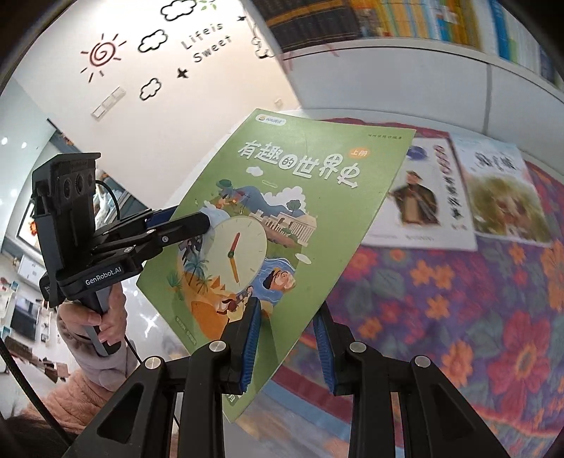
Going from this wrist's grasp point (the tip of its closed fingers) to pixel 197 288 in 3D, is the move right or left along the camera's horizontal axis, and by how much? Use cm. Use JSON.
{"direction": "left", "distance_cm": 7.1}

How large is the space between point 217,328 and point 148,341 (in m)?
0.341

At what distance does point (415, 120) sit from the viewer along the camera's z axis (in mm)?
340

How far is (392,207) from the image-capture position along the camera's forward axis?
0.270m

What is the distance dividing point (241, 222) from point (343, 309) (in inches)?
6.23

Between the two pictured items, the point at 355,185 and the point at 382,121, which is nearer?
the point at 355,185

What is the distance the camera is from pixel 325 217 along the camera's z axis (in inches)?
4.99

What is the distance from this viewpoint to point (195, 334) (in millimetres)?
153

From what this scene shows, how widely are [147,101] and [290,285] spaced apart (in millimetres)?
1602

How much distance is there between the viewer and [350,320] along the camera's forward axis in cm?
23.1

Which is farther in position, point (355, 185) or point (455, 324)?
point (455, 324)

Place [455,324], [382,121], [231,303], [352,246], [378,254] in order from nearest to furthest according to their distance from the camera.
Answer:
[352,246] < [231,303] < [455,324] < [378,254] < [382,121]

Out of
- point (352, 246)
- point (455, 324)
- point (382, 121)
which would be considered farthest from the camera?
point (382, 121)

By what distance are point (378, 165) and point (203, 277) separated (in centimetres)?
14.9

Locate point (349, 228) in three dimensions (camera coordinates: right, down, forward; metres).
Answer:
(0.037, -0.012, 0.117)

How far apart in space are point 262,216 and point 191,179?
1.841 ft

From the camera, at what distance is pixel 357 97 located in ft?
1.365

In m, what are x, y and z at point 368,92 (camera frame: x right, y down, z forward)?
(0.200, -0.373, 0.386)

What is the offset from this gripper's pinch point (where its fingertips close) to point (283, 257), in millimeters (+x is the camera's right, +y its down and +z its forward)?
(-2, -32, 3)

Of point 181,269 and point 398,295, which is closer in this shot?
point 181,269

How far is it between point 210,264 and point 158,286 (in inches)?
2.96

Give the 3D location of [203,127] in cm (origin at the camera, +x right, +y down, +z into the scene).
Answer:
(-60.0, -91.5, 134.9)

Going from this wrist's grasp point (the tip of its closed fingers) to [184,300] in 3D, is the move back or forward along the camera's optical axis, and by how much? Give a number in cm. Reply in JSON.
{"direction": "forward", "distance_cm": 3.9}

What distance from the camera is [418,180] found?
27.0cm

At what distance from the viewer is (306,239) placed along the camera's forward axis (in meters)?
0.128

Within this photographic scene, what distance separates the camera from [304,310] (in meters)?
0.114

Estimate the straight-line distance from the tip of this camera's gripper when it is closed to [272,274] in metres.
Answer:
0.023
